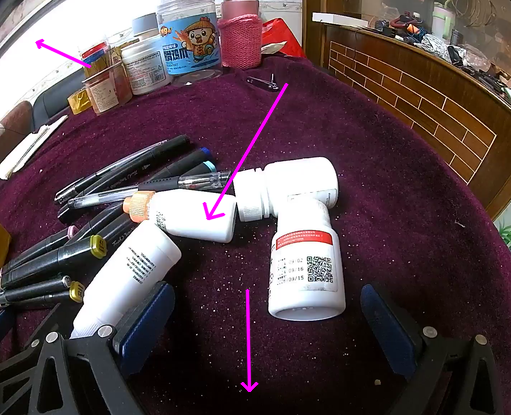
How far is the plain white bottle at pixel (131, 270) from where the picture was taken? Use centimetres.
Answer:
8.9 cm.
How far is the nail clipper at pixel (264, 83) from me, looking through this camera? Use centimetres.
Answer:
27.6 cm.
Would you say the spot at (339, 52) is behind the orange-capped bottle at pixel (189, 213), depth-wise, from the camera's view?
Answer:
Yes.
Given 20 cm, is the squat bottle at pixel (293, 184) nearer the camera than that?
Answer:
Yes.
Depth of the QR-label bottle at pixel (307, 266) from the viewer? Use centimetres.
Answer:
8.5 cm.
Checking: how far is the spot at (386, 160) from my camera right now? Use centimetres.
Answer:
14.3 cm.
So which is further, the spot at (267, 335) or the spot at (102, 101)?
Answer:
The spot at (102, 101).
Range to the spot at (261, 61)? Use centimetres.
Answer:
35.2 cm.
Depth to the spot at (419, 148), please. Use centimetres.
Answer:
12.0 cm.
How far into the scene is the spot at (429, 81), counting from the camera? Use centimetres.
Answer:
45.8 cm.
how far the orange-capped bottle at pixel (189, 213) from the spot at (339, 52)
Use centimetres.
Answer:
121.0 cm.
